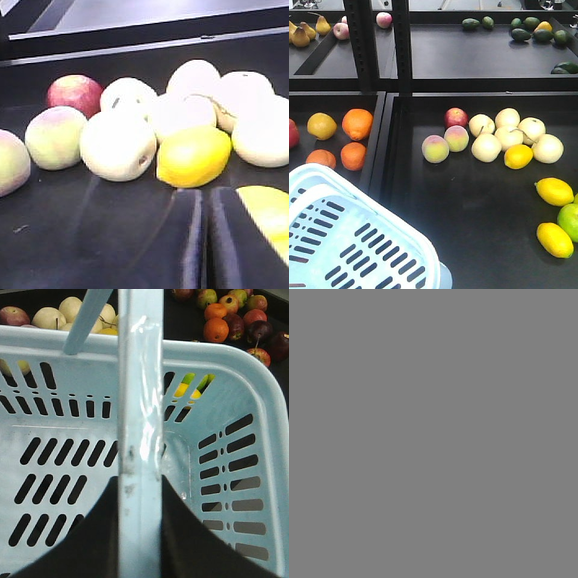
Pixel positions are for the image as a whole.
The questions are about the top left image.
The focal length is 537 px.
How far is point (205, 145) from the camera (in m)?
0.58
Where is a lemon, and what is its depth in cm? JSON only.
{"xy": [193, 154], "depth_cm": 57.1}
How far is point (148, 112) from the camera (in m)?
0.66
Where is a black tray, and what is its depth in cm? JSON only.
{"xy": [52, 264], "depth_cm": 51.6}
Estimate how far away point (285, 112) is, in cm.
58.7
